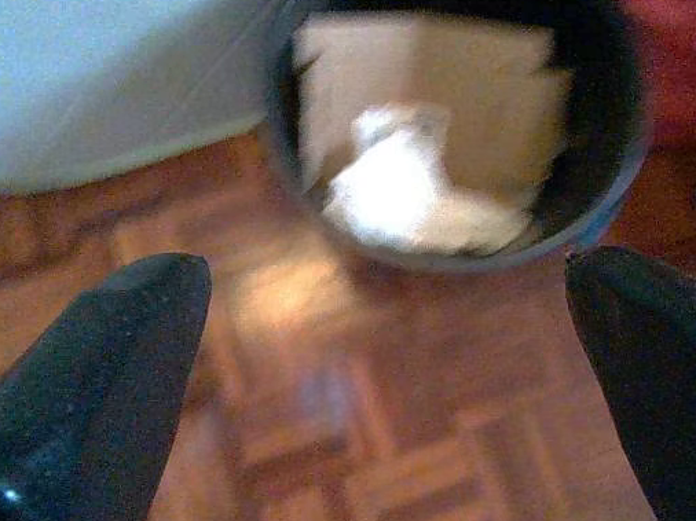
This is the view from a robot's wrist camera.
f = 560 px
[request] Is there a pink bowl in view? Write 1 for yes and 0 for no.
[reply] 0
[request] Give a pixel on a wooden parquet floor, and its distance along the optical axis in centimeters. Answer 'can't see it' if you can't see it.
[reply] (x=381, y=463), 65 cm
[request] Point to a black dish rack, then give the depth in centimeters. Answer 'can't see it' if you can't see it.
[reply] can't see it
